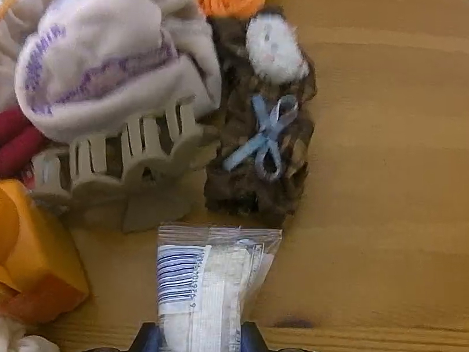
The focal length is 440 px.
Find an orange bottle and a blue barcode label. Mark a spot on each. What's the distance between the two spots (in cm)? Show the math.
Orange bottle: pixel (17, 257), depth ≈ 15.8 cm
Blue barcode label: pixel (178, 262), depth ≈ 15.0 cm
Gap in the image plane ≈ 6.4 cm
Depth gap = 15.8 - 15.0 = 0.8 cm
Distance = √(gap in the image plane² + depth gap²) = √(6.4² + 0.8²) = 6.4 cm
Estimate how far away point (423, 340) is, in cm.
17.6
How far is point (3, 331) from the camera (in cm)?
17.7
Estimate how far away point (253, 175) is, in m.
0.19
